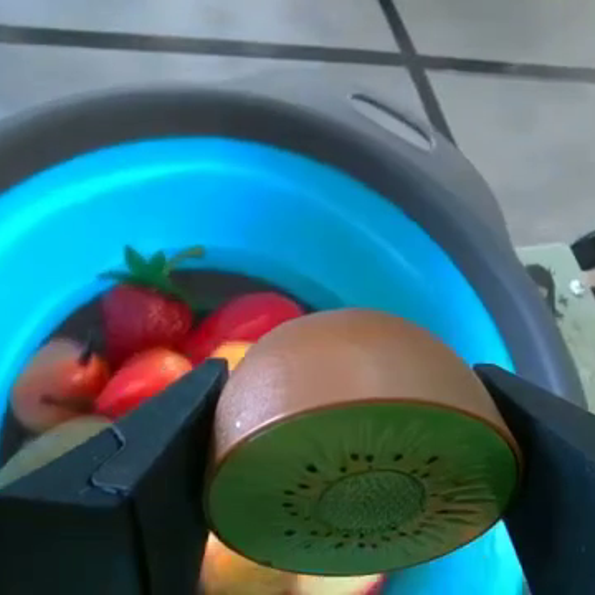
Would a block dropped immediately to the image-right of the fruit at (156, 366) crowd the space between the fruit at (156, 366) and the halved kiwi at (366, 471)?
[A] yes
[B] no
A

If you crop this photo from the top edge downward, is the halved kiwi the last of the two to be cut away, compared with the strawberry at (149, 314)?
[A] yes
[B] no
A

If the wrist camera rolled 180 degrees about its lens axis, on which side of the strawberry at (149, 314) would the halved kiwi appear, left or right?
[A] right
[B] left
B

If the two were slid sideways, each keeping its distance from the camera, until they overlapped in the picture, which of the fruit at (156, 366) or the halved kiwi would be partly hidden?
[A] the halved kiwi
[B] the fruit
B

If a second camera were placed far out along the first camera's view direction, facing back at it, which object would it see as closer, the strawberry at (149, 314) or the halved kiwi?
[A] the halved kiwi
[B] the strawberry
B

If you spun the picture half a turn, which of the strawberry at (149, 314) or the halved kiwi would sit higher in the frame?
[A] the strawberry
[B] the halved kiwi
B

